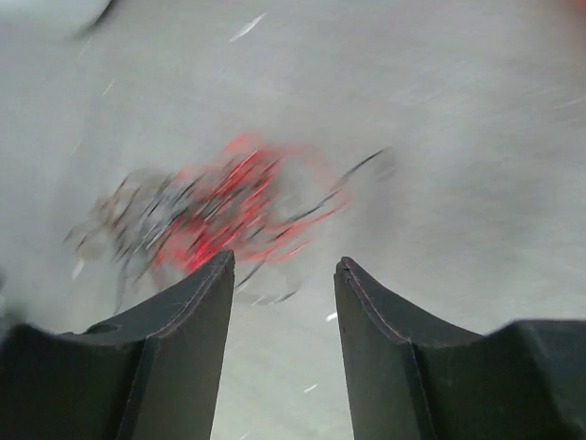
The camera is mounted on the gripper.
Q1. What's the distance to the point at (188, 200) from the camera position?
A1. approximately 32.5 cm

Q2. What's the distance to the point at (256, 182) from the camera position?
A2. approximately 29.8 cm

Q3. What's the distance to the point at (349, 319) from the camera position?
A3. approximately 11.4 cm

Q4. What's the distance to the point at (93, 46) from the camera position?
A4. approximately 36.6 cm

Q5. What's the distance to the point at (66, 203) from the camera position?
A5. approximately 38.8 cm

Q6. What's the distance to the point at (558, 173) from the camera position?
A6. approximately 21.9 cm

